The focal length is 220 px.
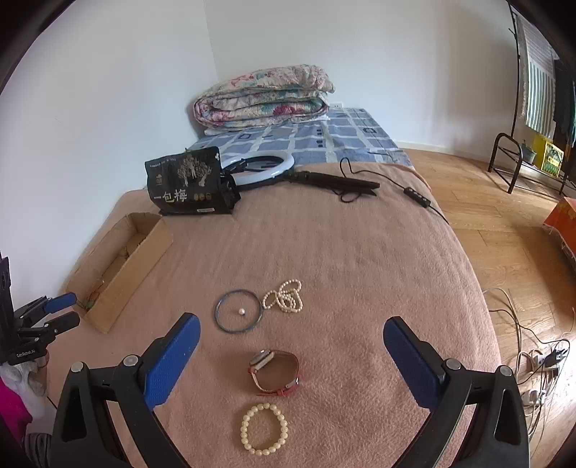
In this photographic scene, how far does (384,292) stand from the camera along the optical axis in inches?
11.33

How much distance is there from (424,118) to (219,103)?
144.2cm

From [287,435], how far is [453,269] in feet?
1.112

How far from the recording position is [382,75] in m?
1.069

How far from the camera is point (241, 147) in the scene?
2.689 ft

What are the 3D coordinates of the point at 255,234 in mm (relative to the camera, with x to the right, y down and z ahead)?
(-63, -29, 410)

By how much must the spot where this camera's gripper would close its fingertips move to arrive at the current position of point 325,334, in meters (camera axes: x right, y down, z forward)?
(0.044, 0.069, 0.131)

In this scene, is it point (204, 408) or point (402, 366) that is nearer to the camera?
point (402, 366)

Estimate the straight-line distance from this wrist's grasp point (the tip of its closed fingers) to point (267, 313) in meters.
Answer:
0.171

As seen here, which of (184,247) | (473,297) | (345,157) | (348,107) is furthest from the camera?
(348,107)

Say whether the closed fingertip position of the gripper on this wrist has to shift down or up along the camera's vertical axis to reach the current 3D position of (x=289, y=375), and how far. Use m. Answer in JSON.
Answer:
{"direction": "down", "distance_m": 0.110}

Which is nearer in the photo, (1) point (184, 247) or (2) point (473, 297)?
(2) point (473, 297)

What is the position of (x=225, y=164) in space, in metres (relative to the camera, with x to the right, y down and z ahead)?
(-0.203, -0.273, 0.651)

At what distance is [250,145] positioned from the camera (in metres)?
0.824

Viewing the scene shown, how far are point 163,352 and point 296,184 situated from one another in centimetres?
50.2

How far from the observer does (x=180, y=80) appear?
32.92 inches

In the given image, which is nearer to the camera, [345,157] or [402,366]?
[402,366]

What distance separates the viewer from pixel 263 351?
237 mm

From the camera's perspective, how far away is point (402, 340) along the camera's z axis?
8.3 cm

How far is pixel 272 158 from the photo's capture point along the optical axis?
0.659 m

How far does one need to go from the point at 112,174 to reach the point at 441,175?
1729 millimetres

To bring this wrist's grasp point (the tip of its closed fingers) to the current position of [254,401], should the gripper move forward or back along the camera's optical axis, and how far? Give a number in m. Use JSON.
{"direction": "forward", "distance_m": 0.081}

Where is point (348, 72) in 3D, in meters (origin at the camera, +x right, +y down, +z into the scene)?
(0.401, -1.209, 1.106)

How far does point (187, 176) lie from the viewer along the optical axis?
0.441 m

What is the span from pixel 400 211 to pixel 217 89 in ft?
3.511

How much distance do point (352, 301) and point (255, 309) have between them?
0.134 meters

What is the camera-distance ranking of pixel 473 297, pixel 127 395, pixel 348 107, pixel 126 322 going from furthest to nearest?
pixel 348 107, pixel 126 322, pixel 473 297, pixel 127 395
